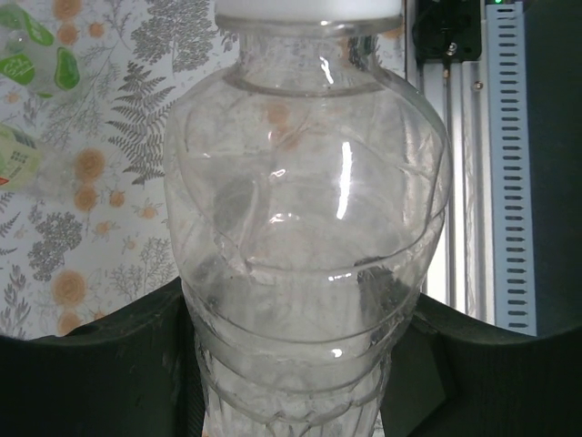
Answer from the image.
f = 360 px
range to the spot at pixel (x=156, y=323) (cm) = 7.8
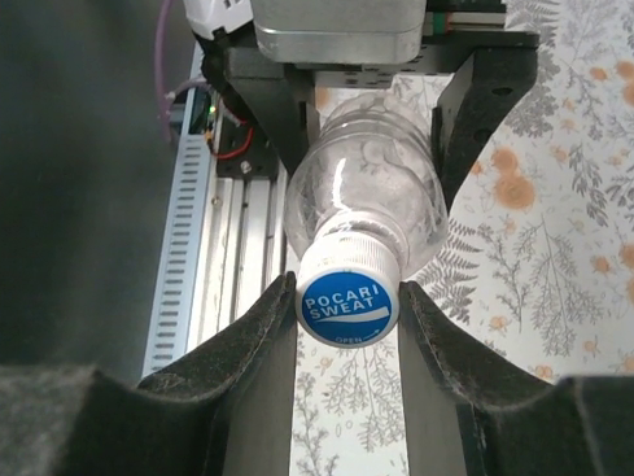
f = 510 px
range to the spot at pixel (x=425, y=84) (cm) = 62.7
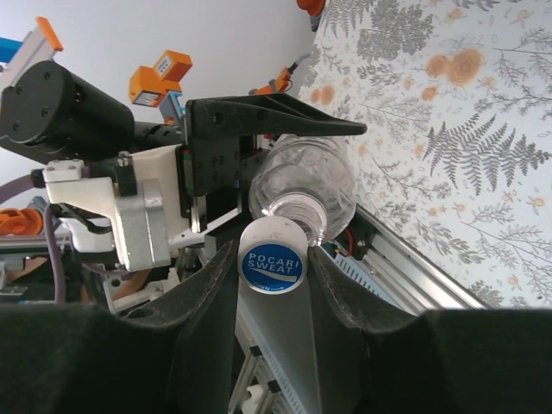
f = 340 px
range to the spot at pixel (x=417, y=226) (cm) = 51.0
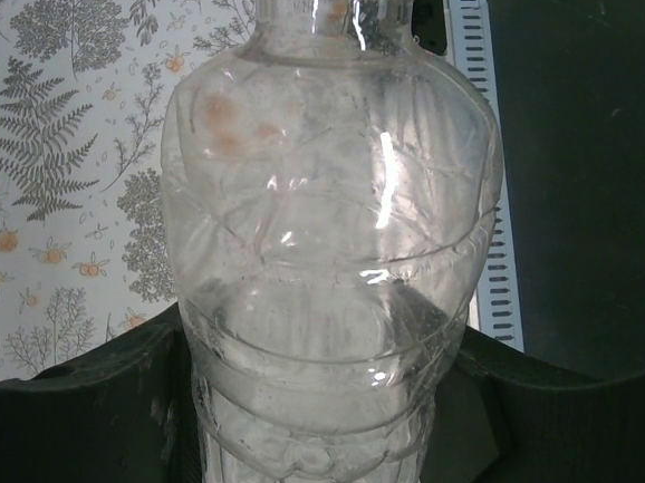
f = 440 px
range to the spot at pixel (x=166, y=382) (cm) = 8.5
